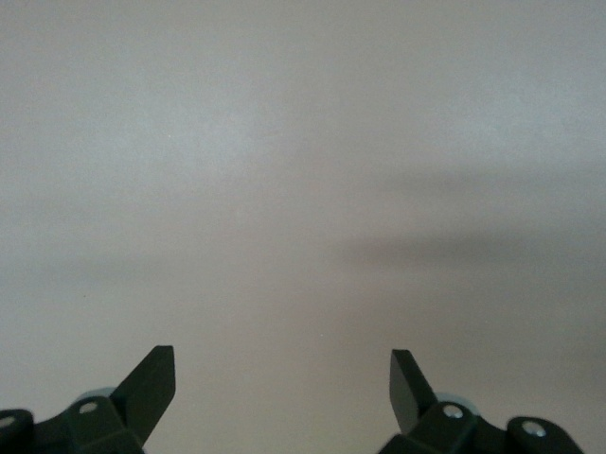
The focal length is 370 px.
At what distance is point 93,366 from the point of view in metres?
0.547

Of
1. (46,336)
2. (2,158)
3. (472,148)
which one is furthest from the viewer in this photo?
(46,336)

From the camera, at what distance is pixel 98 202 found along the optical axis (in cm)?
50.3

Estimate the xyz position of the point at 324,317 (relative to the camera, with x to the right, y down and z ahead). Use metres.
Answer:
(0.026, 0.121, 0.516)

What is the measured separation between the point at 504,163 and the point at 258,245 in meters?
0.340

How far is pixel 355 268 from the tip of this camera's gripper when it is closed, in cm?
34.7

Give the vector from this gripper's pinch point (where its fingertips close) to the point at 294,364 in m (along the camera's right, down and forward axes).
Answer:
(-0.006, 0.131, 0.367)

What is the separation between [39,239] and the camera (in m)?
0.516

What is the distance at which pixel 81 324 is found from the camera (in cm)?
53.6

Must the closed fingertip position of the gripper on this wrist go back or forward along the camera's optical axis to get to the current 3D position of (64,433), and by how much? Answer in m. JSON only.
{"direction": "back", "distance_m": 0.067}

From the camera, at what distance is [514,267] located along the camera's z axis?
19.35 inches

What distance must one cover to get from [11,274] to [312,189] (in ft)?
1.485

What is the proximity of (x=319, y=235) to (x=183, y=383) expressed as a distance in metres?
0.303

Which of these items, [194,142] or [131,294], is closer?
[194,142]

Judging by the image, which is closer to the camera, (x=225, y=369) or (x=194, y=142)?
(x=194, y=142)

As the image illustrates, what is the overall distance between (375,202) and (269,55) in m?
0.231

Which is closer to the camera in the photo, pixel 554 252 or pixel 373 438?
pixel 554 252

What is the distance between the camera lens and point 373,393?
0.533 m

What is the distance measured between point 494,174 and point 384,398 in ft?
1.145

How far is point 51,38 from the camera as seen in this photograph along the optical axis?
0.468m

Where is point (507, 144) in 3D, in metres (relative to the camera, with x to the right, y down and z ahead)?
(0.258, -0.111, 0.465)

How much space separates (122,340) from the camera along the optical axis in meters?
0.537

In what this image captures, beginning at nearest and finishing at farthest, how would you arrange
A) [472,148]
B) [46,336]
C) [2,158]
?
[472,148] < [2,158] < [46,336]

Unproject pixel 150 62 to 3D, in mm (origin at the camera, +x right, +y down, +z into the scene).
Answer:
(-200, -216, 467)

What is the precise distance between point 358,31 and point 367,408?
51.5cm

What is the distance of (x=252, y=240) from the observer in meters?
0.502

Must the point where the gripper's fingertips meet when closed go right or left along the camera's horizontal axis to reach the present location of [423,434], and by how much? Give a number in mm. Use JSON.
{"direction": "right", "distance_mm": 40}
